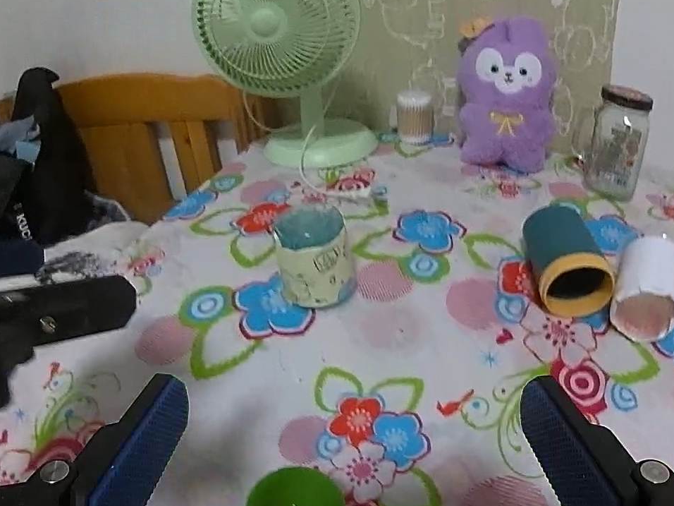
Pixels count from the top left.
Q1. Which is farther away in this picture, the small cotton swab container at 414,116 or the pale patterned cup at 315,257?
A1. Ranking the small cotton swab container at 414,116 and the pale patterned cup at 315,257 by depth, the farther comes out as the small cotton swab container.

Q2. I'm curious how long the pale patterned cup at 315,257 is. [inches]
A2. Measured along its longest side, the pale patterned cup at 315,257 is about 3.4 inches.

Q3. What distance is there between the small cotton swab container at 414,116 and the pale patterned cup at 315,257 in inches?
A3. The Euclidean distance from the small cotton swab container at 414,116 to the pale patterned cup at 315,257 measures 15.3 inches.

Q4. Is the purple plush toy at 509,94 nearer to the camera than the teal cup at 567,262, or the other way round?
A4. Of the teal cup at 567,262 and the purple plush toy at 509,94, the shallower in depth is the teal cup.

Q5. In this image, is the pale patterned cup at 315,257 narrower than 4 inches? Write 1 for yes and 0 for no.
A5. 1

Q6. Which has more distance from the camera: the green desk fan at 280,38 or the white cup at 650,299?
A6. Of the white cup at 650,299 and the green desk fan at 280,38, the camera is farther from the green desk fan.

